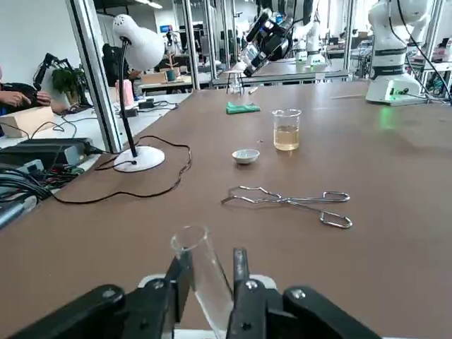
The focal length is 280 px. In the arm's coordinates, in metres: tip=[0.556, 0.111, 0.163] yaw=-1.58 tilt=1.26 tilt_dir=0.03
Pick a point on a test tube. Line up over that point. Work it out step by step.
Test tube: at (201, 272)
Spot straight below the gripper: (212, 262)
Gap right in the image ≈ -0.003 m
Gap up in the image ≈ -0.019 m
Image right, in the arm's axes = (cos(yaw), sin(yaw)) = (cos(-1.58), sin(-1.58)) = (-0.009, -1.000)
Image up, in the arm's axes = (-sin(yaw), cos(yaw)) = (1.000, -0.009)
Move = gap right × image right + gap up × image up = -0.003 × (-0.009, -1.000) + (-0.019) × (1.000, -0.009) = (-0.019, 0.003) m
Goal = tip + move = (0.556, 0.111) + (-0.019, 0.003) = (0.537, 0.114) m
Distance to move = √((-0.019)² + 0.003²) = 0.019 m
Lined up to begin with (within 0.02 m)? 0.019 < 0.02, so yes
